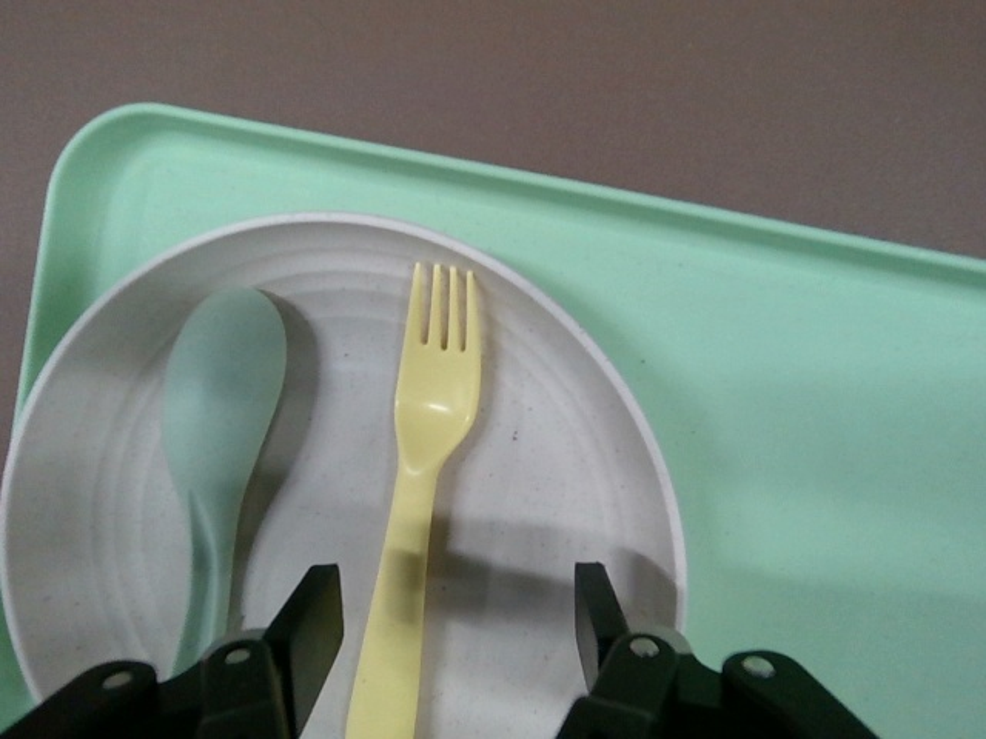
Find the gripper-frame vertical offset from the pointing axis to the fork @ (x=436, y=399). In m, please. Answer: Up 0.051 metres.
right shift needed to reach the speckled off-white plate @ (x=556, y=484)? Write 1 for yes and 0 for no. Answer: 1
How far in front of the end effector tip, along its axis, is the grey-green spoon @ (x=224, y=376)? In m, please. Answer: Roughly 0.013 metres.
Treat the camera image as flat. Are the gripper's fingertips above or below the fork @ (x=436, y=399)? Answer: Below.
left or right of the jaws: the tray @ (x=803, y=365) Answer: Right.
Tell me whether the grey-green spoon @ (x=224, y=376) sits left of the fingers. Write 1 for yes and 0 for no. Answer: 1
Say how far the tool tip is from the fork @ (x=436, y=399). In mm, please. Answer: Roughly 53 millimetres.
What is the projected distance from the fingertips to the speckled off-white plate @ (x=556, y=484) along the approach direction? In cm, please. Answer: Roughly 1.7 centimetres.
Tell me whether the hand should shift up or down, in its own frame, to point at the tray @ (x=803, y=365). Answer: Up.
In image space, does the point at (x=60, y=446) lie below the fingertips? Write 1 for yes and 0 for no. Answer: 0.
